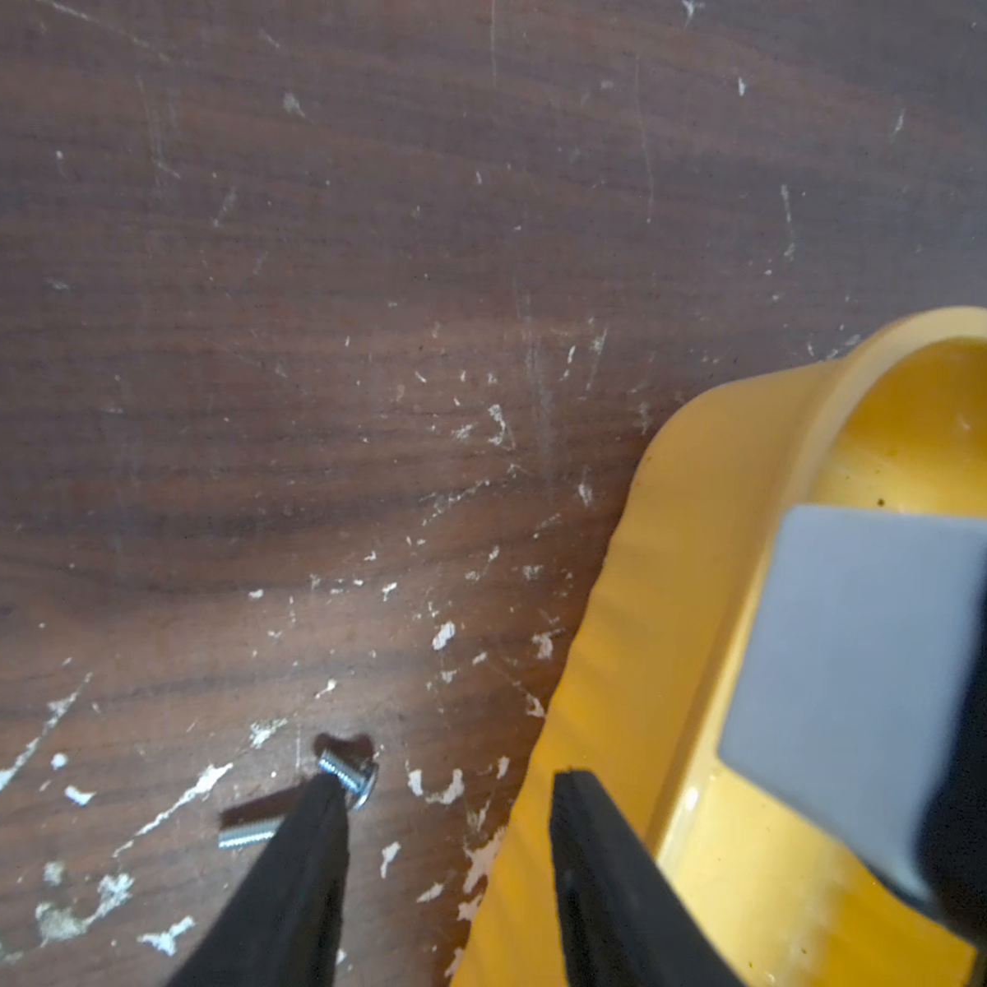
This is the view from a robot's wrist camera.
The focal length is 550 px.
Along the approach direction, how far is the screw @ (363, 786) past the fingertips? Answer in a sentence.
That'd be 3.3 cm.
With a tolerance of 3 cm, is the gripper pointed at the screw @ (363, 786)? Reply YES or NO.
NO
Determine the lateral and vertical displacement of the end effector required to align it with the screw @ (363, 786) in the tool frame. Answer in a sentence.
The gripper should go 2.1 cm to the left and 4.2 cm down.
